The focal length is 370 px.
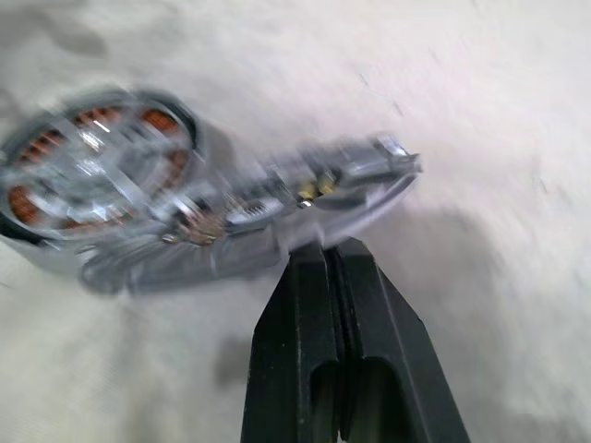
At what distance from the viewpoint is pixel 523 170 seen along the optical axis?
7.25 inches

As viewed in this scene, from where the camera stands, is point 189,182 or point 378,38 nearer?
point 189,182

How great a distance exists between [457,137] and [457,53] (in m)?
0.083

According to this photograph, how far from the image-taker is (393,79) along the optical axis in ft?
0.762

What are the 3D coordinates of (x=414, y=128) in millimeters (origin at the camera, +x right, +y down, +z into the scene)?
(70, -52, 206)

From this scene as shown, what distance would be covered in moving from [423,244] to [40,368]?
6.54 inches

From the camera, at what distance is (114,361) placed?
142 mm

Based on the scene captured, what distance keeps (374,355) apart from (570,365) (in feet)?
0.391

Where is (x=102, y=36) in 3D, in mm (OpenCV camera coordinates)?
(-146, -144, 283)

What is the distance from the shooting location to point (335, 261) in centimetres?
8.0

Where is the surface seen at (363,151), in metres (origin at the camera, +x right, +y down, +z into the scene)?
(0.021, -0.020, 0.107)

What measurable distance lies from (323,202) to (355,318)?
0.045 m

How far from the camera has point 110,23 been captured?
293 mm

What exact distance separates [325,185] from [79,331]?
0.399 feet

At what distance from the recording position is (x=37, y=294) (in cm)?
16.1

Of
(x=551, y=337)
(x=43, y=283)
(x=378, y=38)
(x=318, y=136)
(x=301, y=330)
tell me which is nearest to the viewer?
(x=301, y=330)

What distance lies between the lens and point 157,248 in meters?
0.122

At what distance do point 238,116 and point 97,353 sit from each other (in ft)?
0.477

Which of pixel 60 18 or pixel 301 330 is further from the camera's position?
pixel 60 18

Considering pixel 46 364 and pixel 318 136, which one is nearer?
pixel 46 364

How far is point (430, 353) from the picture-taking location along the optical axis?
0.201 ft

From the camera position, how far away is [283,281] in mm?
75

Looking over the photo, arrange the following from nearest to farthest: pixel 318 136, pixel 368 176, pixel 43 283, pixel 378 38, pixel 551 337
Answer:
1. pixel 368 176
2. pixel 551 337
3. pixel 43 283
4. pixel 318 136
5. pixel 378 38
